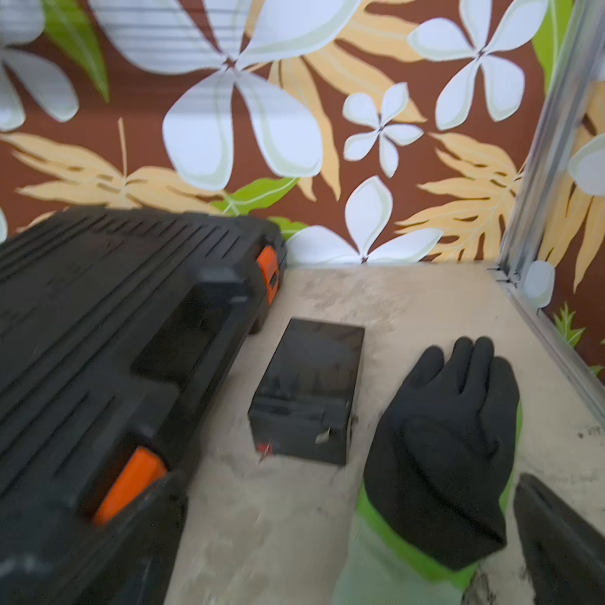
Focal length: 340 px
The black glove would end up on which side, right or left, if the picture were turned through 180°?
left
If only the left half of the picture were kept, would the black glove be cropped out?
yes
